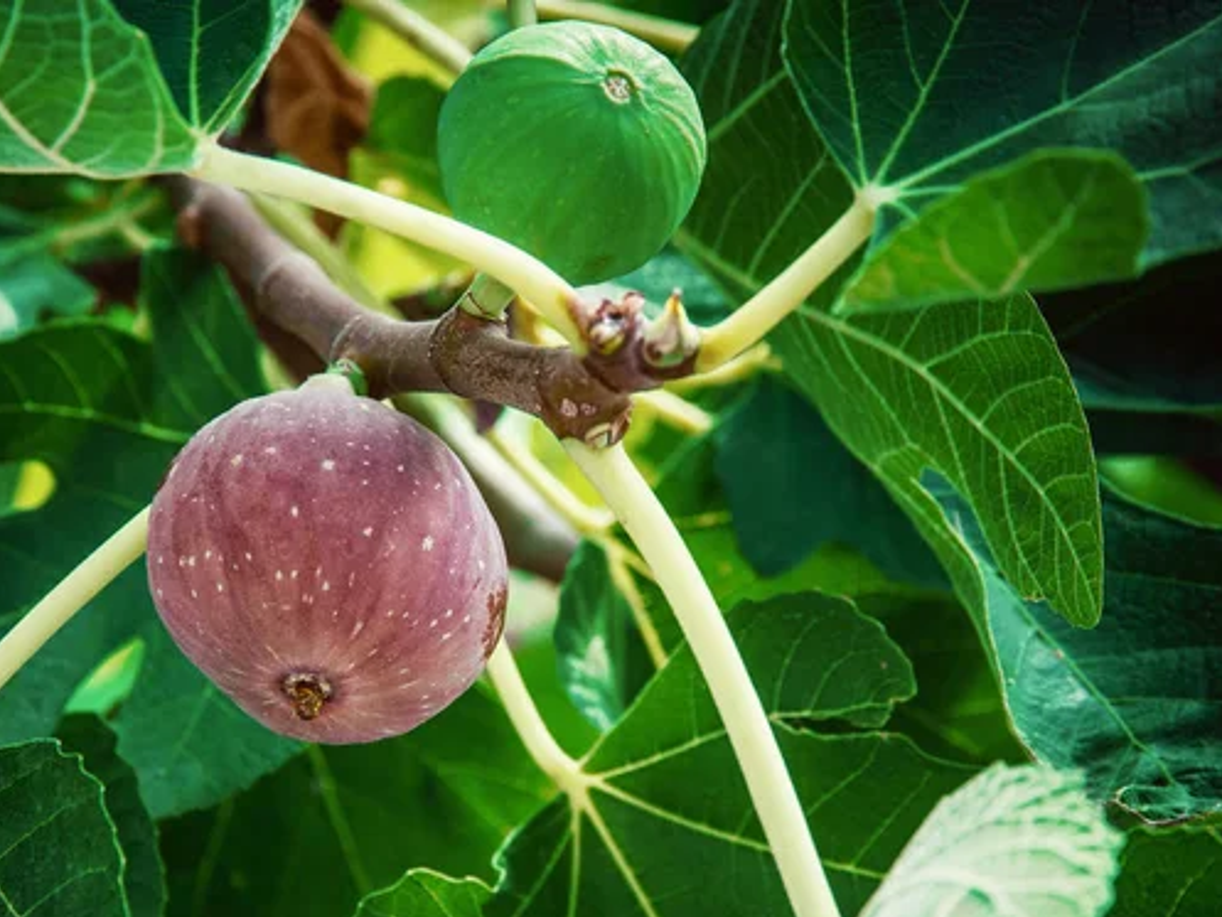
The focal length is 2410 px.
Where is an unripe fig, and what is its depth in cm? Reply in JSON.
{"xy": [325, 564], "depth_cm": 31.6}
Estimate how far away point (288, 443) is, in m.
0.322
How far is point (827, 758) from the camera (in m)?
0.392
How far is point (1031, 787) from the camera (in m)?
0.302
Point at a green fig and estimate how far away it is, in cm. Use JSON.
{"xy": [574, 148], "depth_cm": 32.4}
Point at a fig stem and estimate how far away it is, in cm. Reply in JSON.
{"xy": [404, 224], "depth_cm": 32.2}
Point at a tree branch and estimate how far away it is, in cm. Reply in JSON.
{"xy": [431, 340], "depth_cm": 35.0}
